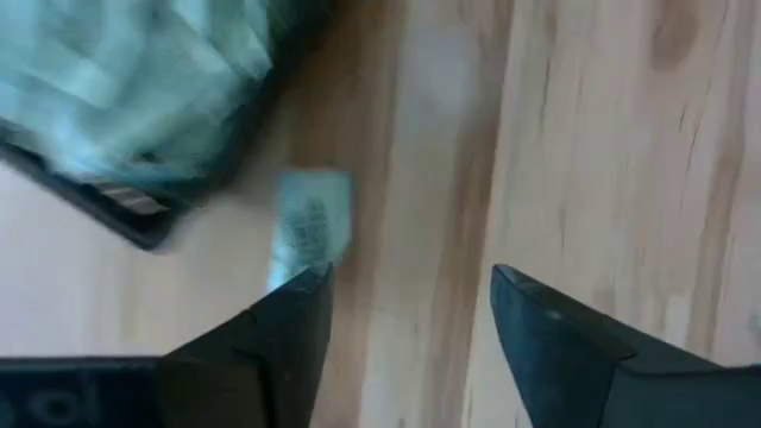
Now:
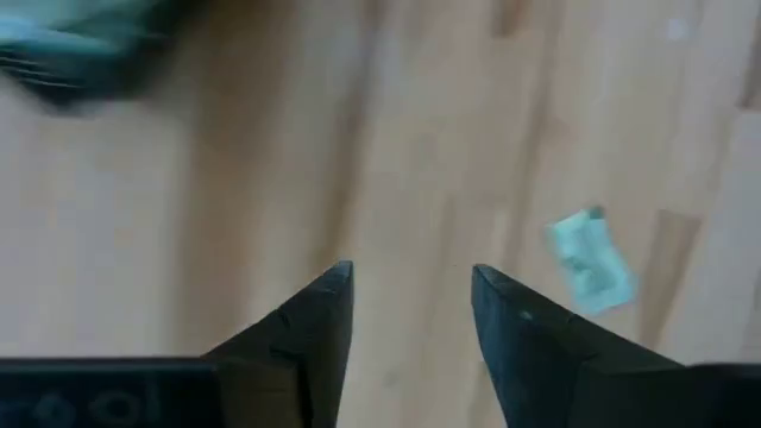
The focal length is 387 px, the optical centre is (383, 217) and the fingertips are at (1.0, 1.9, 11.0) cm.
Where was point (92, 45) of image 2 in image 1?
[175, 173]
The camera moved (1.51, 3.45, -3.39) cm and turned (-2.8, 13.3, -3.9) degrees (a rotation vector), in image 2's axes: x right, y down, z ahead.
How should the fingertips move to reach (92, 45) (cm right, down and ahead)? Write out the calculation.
Match in image 1: (175, 173)
Lens distortion: small
Corrected for the turn = (175, 173) rotated by (2.8, -13.3, 3.9) degrees = (43, 124)
Disparity in y = 124 − 45 = 79 px
Pixels from centre = 124 − 217 = -93 px
Depth = (focal length × move down − pixels from centre × move ahead) ÷ disparity = (387 × 3.45 − (-93) × (-3.39)) ÷ 79 = (1335.15 − 315.27) ÷ 79 = 1019.88 ÷ 79 = 12.9 cm
Right of the camera ≈ -9.9 cm
Down from the camera ≈ -5.8 cm
Offset = (right, down, depth) − fingertips = (-9.9, -5.8, 12.9) − (1.0, 1.9, 11.0) = (-10.9, -7.7, 1.9) cm
If I closed now, would that point be between the fingertips? no
